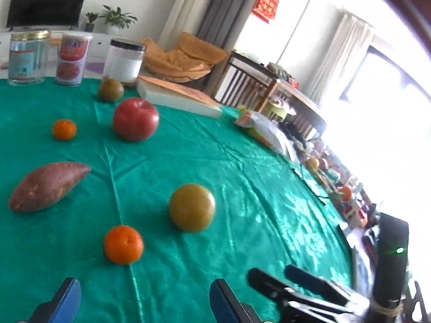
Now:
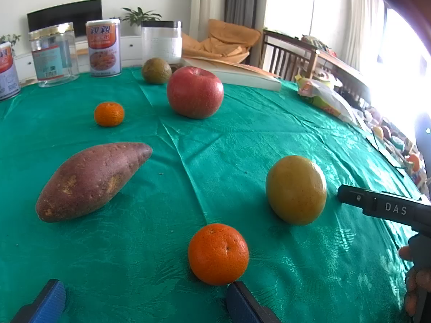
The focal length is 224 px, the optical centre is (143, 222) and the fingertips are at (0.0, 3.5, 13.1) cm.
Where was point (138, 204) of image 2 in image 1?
[76, 206]
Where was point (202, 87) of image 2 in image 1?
[140, 119]
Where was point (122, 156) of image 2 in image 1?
[70, 172]
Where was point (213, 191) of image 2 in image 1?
[130, 202]
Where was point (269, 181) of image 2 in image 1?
[171, 199]
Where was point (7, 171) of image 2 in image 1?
out of view
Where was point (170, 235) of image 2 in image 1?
[95, 229]
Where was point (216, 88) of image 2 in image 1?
[152, 120]
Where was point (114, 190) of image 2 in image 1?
[62, 195]
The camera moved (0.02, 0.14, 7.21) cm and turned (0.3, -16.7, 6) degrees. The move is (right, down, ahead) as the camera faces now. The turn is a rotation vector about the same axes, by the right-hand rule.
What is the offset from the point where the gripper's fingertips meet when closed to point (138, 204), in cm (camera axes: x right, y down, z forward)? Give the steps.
Same point in image 1: (76, 206)
Lens distortion: small
Without the rotation = (76, 206) rotated by (-0.3, 16.7, -6) degrees = (142, 211)
Shift in y = 211 - 204 = 7 px, too small to triangulate
Depth by eye ~ 15.5 cm
Right of the camera = (x - centre x) * depth / focal length = (138 - 143) * 15.5 / 224 = -0.3 cm
Down from the camera = (y - centre y) * depth / focal length = (204 - 222) * 15.5 / 224 = -1.2 cm
From the fingertips = (right, down, depth) - fingertips = (-0.3, -1.2, 15.5) - (0.0, 3.5, 13.1) = (-0.3, -4.7, 2.4) cm
If I closed now, would that point be between the fingertips? no
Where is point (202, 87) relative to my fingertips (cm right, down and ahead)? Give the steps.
Same point in image 1: (140, 119)
Lens distortion: too large to triangulate
Depth by eye ~ 19.9 cm
Right of the camera ~ 6.3 cm
Down from the camera ~ -14.2 cm
From the fingertips = (right, down, depth) - fingertips = (6.3, -14.2, 19.9) - (0.0, 3.5, 13.1) = (6.3, -17.7, 6.8) cm
If I closed now, would that point be between the fingertips? no
